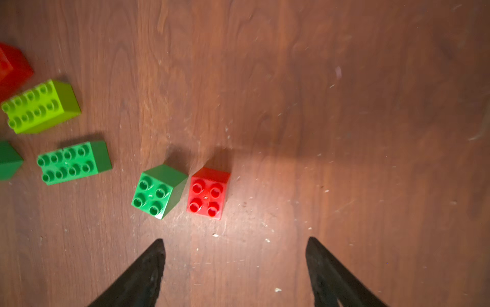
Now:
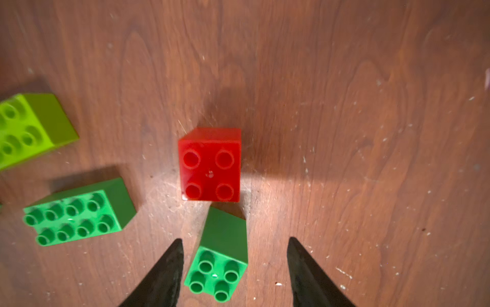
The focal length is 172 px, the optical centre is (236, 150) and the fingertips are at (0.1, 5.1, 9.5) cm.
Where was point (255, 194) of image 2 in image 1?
[194, 155]
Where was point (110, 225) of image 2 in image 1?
[91, 168]
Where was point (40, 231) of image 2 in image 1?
[45, 172]
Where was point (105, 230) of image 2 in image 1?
[86, 170]
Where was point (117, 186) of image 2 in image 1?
[101, 146]
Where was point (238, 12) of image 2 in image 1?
[180, 37]
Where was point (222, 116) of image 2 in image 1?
[171, 98]
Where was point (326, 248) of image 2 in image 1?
[249, 202]
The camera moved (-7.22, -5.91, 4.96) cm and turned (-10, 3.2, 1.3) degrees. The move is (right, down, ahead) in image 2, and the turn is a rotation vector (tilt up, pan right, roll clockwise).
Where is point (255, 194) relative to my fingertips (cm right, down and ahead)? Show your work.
In image 1: (194, 155)
Lens distortion: small
Corrected for the turn = (194, 155) rotated by (10, -3.2, -1.3) degrees = (183, 126)
Shift in x = 183 - 255 = -72 px
Pixels from centre = 183 - 236 = -53 px
Depth = (focal length * move right - pixels from centre * move ahead) / shift = (172 * (-7.22) - (-53) * 4.96) / (-72) = (-1241.84 - (-262.88)) / (-72) = -978.96 / (-72) = 13.6 cm
Right of the camera: about 1.5 cm
Down from the camera: about 3.3 cm
Offset = (right, down, depth) - fingertips = (1.5, 3.3, 13.6) - (0.1, 5.1, 9.5) = (1.4, -1.8, 4.1) cm
Is that point where the fingertips would close? no
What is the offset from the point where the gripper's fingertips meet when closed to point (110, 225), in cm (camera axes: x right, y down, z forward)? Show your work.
In image 1: (91, 168)
Lens distortion: small
Corrected for the turn = (91, 168) rotated by (10, -3.2, -1.3) degrees = (75, 142)
Shift in y = 142 - 225 = -83 px
Pixels from centre = 142 - 150 = -8 px
Depth = (focal length * move down - pixels from centre * move ahead) / shift = (172 * (-5.91) - (-8) * 4.96) / (-83) = (-1016.52 - (-39.68)) / (-83) = -976.84 / (-83) = 11.8 cm
Right of the camera: about -8.6 cm
Down from the camera: about 4.8 cm
Offset = (right, down, depth) - fingertips = (-8.6, 4.8, 11.8) - (0.1, 5.1, 9.5) = (-8.7, -0.3, 2.3) cm
Is that point where the fingertips would close? no
